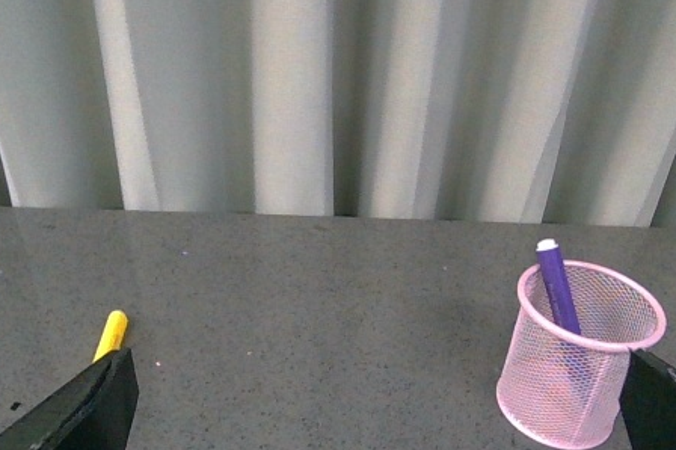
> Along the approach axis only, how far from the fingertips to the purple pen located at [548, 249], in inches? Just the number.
10.2
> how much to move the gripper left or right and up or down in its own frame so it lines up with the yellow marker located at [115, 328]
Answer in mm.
left: 167 and down: 222
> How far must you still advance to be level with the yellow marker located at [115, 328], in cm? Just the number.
30.0
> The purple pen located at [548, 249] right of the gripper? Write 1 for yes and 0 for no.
1
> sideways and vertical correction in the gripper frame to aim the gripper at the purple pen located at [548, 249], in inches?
right: 5.5 and down: 5.0
